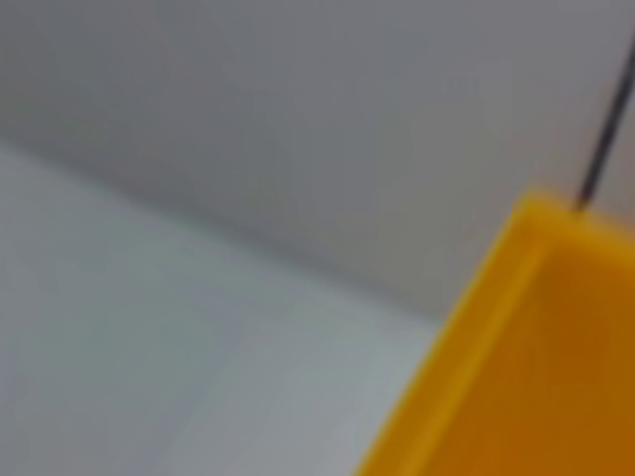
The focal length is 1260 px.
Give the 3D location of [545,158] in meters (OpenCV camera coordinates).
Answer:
(0.065, -0.023, 0.359)

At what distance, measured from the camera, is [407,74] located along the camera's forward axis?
0.362 metres

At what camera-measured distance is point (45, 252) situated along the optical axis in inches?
16.18

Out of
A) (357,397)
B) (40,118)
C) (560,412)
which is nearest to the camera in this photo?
(560,412)

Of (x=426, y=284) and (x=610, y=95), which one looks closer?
(x=610, y=95)

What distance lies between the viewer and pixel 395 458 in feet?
0.860

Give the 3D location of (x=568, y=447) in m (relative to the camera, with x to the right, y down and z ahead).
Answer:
(0.067, 0.056, 0.334)

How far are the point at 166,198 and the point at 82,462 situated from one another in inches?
4.11

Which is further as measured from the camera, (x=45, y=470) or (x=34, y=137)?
(x=34, y=137)

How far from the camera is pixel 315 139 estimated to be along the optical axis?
1.282 ft

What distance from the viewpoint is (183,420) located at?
373 mm

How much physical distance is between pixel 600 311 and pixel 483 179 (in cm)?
7.7

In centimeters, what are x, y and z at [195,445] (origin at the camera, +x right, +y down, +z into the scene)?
(-3.5, 6.0, 36.8)

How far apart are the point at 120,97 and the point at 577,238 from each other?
171 mm

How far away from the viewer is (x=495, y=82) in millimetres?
351

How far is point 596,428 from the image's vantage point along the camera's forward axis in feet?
1.073

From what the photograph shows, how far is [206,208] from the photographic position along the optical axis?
1.396ft

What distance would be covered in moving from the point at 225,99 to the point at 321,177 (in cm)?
3.8

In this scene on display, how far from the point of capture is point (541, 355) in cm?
32.3

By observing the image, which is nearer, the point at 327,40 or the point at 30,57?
the point at 327,40

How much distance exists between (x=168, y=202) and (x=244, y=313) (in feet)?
0.174

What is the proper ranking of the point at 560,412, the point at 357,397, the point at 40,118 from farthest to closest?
the point at 40,118 → the point at 357,397 → the point at 560,412

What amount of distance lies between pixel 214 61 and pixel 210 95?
0.043 ft
